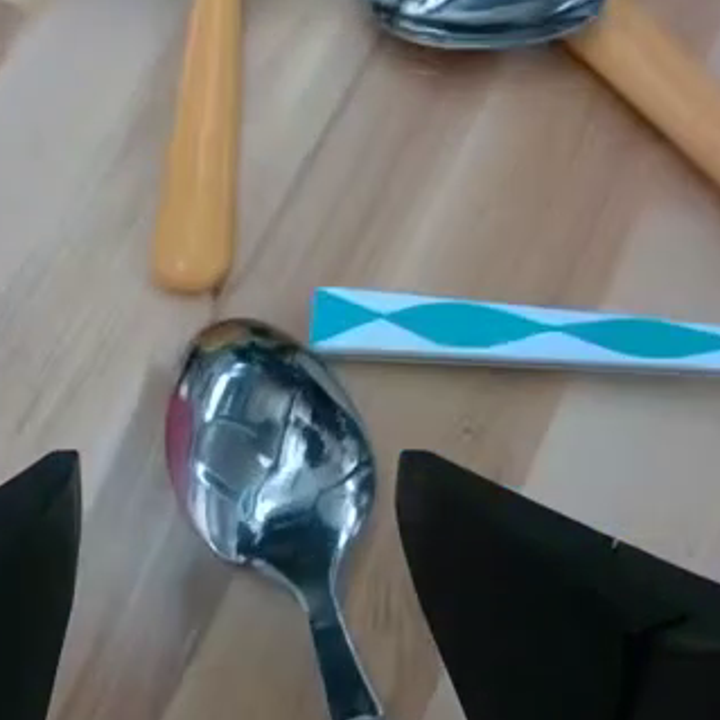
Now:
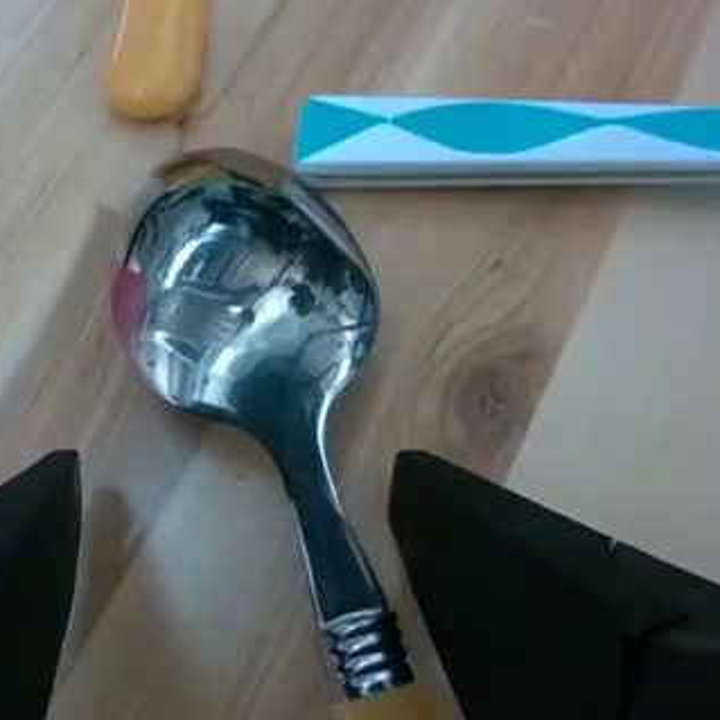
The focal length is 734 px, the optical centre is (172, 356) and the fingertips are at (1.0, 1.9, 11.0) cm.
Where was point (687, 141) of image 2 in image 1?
[612, 347]
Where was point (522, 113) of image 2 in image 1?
[487, 316]
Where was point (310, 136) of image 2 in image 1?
[321, 324]
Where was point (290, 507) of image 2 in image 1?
[308, 634]
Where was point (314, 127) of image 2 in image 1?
[324, 316]
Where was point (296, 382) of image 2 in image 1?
[313, 529]
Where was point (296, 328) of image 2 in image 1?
[310, 482]
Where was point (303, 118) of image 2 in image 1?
[315, 307]
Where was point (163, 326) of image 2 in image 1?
[203, 457]
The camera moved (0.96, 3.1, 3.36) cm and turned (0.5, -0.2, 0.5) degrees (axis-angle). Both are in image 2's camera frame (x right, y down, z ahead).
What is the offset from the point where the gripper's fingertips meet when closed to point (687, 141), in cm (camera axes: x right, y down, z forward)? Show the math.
Same point in image 1: (612, 347)
Lens distortion: small
Without the rotation = (612, 347) rotated by (-0.5, 0.2, -0.5) degrees = (615, 350)
Parallax in y = 350 − 141 = 209 px
Pixels from centre = 350 − 356 = -6 px
Depth = (focal length × move down − pixels from centre × move ahead) ÷ parallax = (734 × 3.1 − (-6) × 3.36) ÷ 209 = (2275.4 − (-20.16)) ÷ 209 = 2295.56 ÷ 209 = 11.0 cm
Right of the camera = (x − centre x) × depth ÷ focal length = (687 − 172) × 11.0 ÷ 734 = 7.7 cm
Down from the camera = (y − centre y) × depth ÷ focal length = (141 − 356) × 11.0 ÷ 734 = -3.2 cm
From the fingertips = (right, down, depth) − fingertips = (7.7, -3.2, 11.0) − (1.0, 1.9, 11.0) = (6.7, -5.1, 0.0) cm
Would the fingertips close on that exact spot? no
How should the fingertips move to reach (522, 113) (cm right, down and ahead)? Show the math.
Same point in image 1: (487, 316)
Lens distortion: small
Without the rotation = (487, 316) rotated by (-0.5, 0.2, -0.5) degrees = (490, 320)
Parallax in y = 320 − 113 = 207 px
Pixels from centre = 320 − 356 = -36 px
Depth = (focal length × move down − pixels from centre × move ahead) ÷ parallax = (734 × 3.1 − (-36) × 3.36) ÷ 207 = (2275.4 − (-120.96)) ÷ 207 = 2396.36 ÷ 207 = 11.6 cm
Right of the camera = (x − centre x) × depth ÷ focal length = (522 − 172) × 11.6 ÷ 734 = 5.5 cm
Down from the camera = (y − centre y) × depth ÷ focal length = (113 − 356) × 11.6 ÷ 734 = -3.8 cm
From the fingertips = (right, down, depth) − fingertips = (5.5, -3.8, 11.6) − (1.0, 1.9, 11.0) = (4.5, -5.7, 0.6) cm
Would the fingertips close on that exact spot? no
